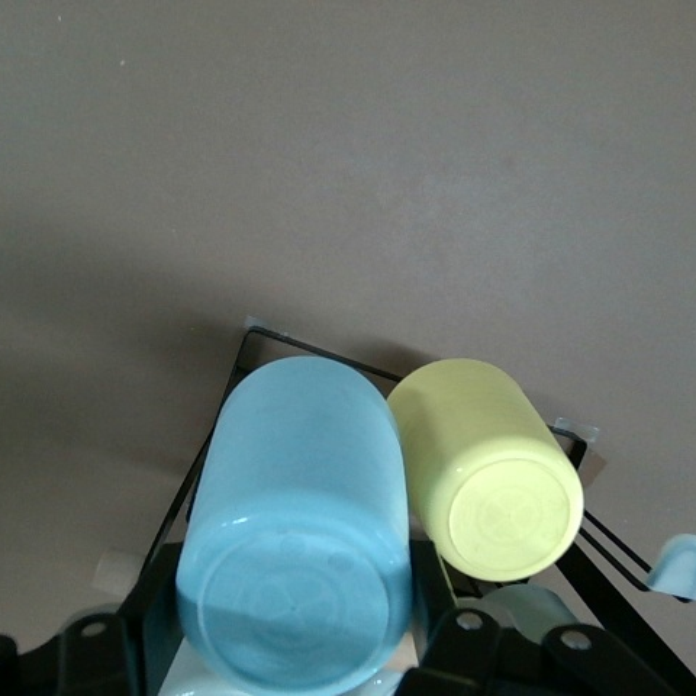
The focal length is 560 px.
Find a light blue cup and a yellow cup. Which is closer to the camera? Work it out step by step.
Light blue cup: at (293, 576), depth ≈ 12.6 cm
Yellow cup: at (493, 485), depth ≈ 19.6 cm
Comparison: 12.6 < 19.6
Closer to the camera: light blue cup
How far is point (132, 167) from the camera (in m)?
0.322
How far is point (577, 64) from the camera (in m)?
0.326
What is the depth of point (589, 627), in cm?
10.7
